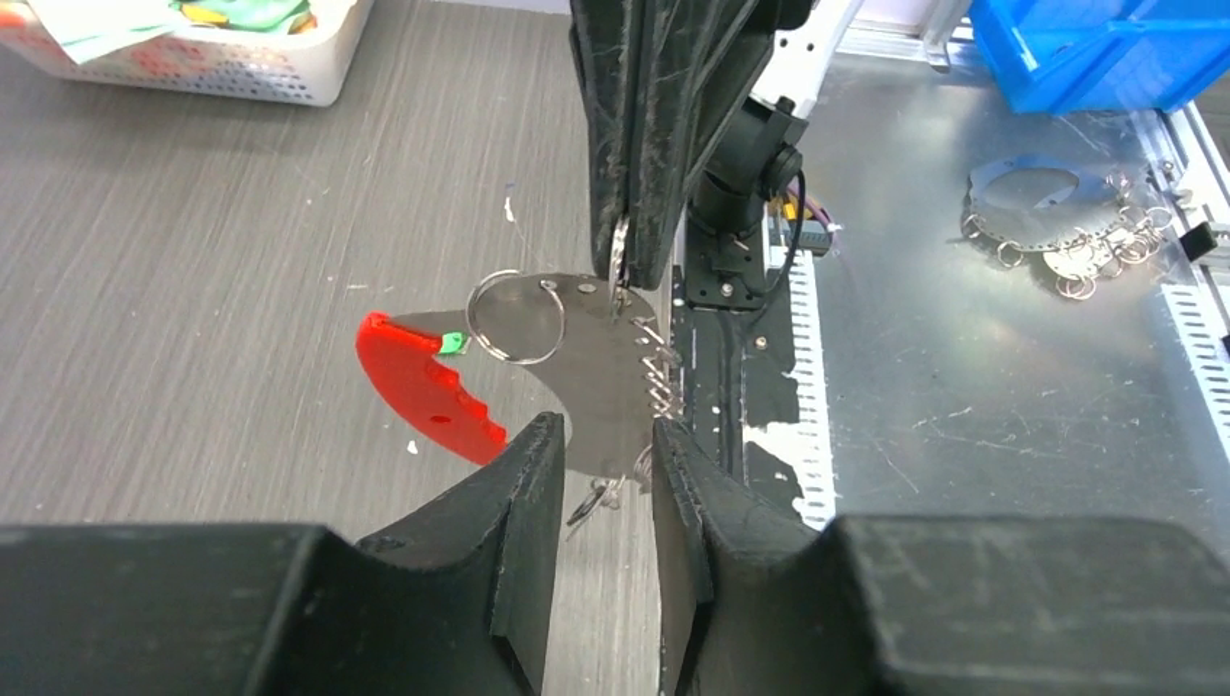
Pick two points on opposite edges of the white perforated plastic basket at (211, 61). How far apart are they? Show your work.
Physical size ≈ 28.7 cm
Edges: (51, 75), (353, 52)
Size in pixels = √((353 - 51)² + (75 - 52)²) = 303 px
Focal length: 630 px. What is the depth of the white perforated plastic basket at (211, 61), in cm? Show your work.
Distance = focal length × physical size / size in pixels = 630 × 28.7 / 303 = 59.7 cm
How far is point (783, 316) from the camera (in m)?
0.54
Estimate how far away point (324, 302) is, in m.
0.52
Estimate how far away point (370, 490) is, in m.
0.45
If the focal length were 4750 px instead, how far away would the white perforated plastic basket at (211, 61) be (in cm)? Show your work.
Distance = focal length × physical size / size in pixels = 4750 × 28.7 / 303 = 449.9 cm
